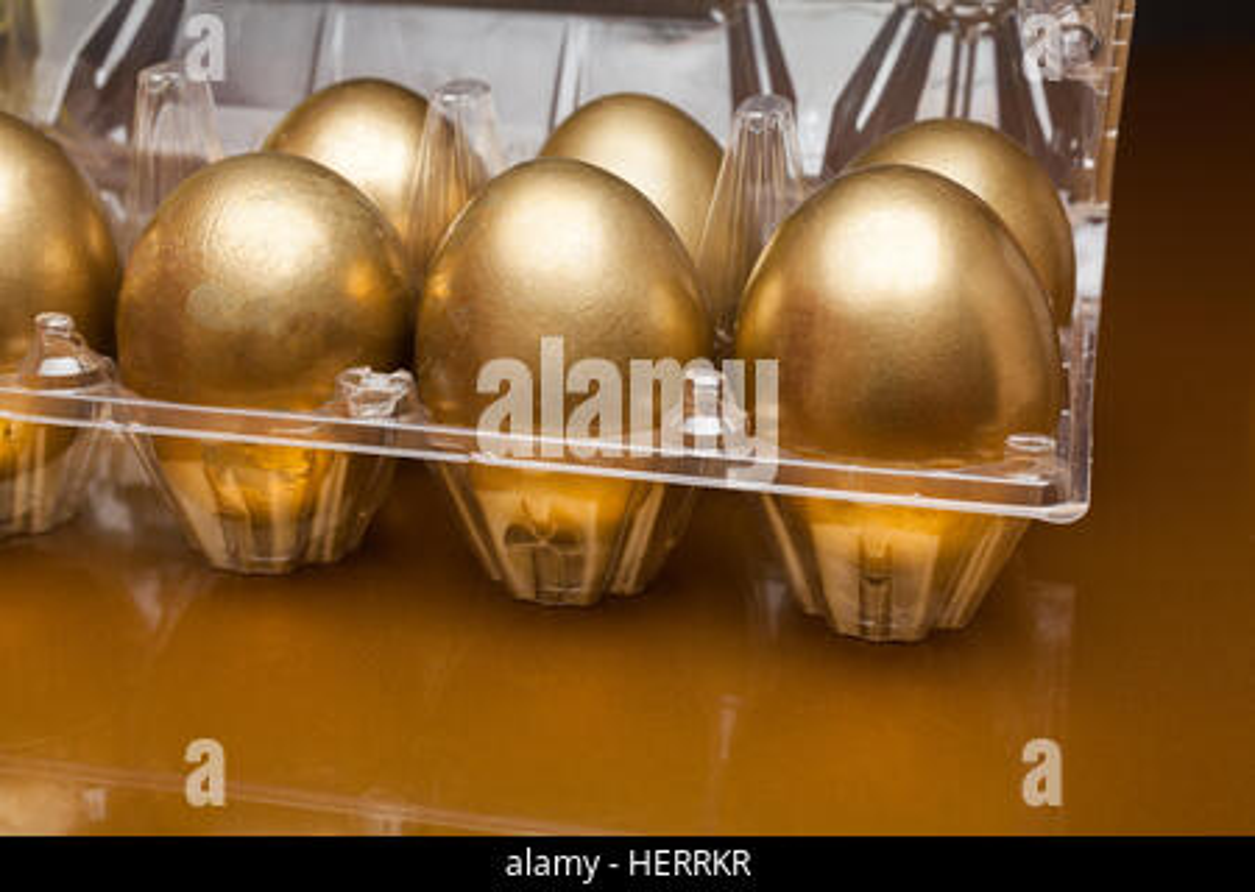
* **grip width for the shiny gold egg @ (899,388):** 0.043m.
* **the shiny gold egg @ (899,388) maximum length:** 0.062m.
